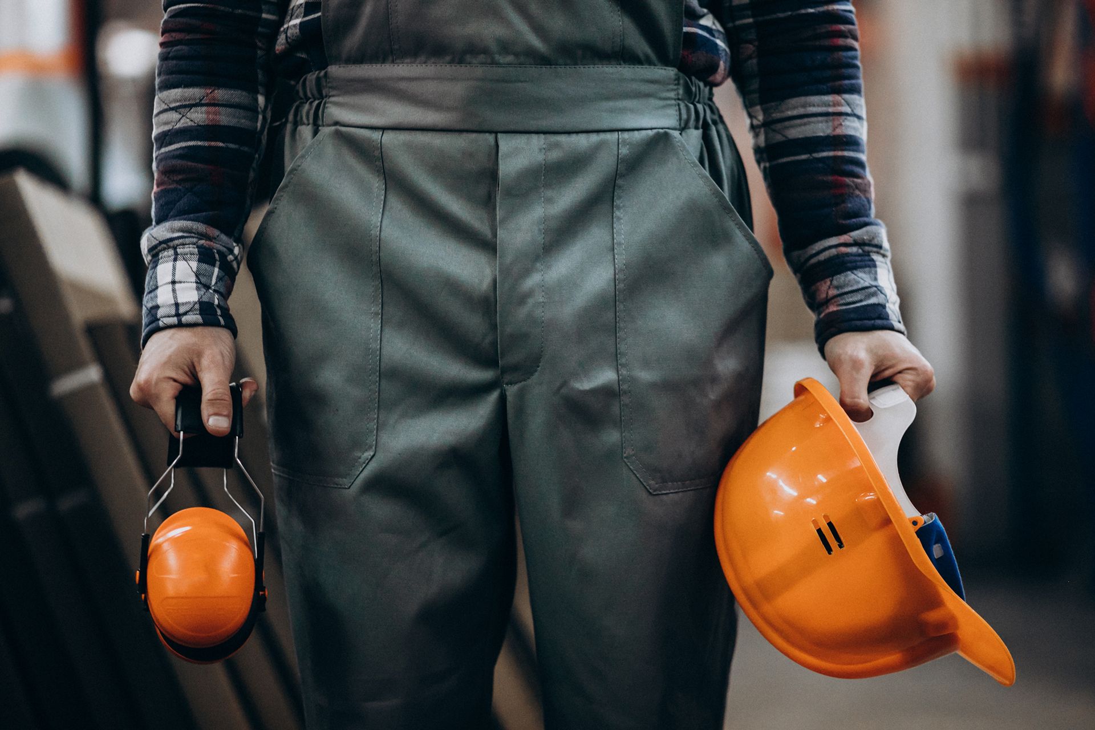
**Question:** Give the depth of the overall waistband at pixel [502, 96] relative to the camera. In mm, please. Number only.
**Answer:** 1033

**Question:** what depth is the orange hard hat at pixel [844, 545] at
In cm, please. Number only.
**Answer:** 101.8

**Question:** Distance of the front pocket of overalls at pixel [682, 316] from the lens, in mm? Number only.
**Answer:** 1057

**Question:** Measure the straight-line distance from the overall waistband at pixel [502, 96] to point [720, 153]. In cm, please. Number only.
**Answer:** 21.0

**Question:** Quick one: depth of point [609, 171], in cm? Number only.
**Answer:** 104.4

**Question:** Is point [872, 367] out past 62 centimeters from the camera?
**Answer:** yes

